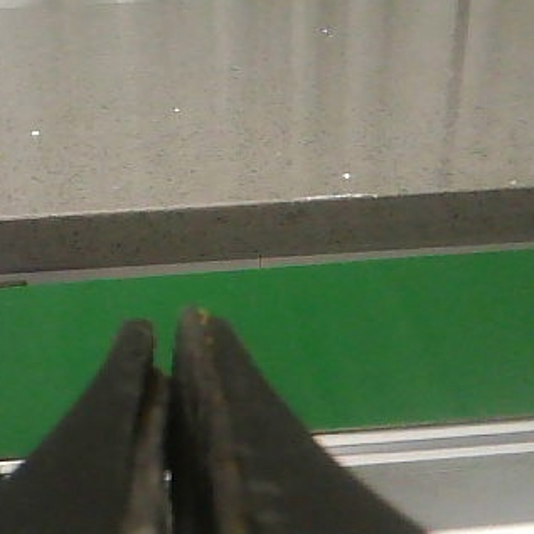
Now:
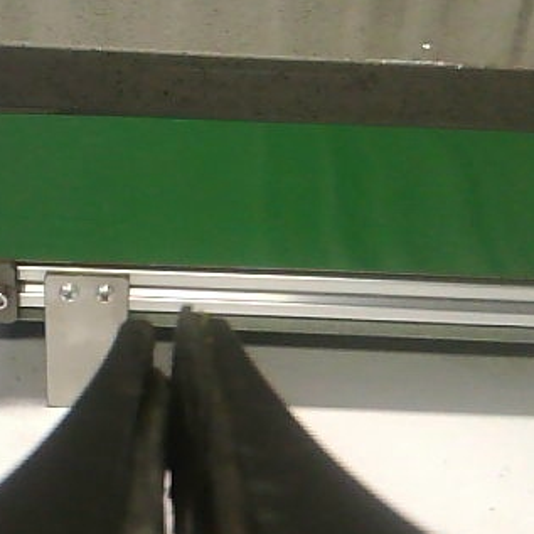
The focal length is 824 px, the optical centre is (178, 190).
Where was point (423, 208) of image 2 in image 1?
[349, 352]
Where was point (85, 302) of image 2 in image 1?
hidden
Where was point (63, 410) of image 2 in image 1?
out of view
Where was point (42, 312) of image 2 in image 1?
hidden
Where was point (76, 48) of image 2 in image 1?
[35, 217]
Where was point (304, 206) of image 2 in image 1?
hidden
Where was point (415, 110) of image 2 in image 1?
[343, 237]
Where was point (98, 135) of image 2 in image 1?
[61, 305]
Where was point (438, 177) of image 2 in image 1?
[362, 316]
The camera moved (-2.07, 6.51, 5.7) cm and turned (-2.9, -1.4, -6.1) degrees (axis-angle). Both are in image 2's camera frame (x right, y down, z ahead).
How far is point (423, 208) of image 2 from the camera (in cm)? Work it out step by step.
In image 1: (349, 352)
Lens distortion: small
Corrected for the turn = (349, 352) rotated by (2.9, 1.4, 6.1) degrees = (352, 328)
Disparity in y = 328 - 208 = 120 px
Pixels from centre = 328 - 190 = 138 px
Depth = (focal length * move down - pixels from centre * move ahead) / disparity = (824 * 6.51 - 138 * 5.7) / 120 = (5364.24 - 786.6) / 120 = 4577.64 / 120 = 38.1 cm
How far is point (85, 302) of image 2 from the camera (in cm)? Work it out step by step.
In image 1: hidden, so can't triangulate
Depth ≈ 33.1 cm
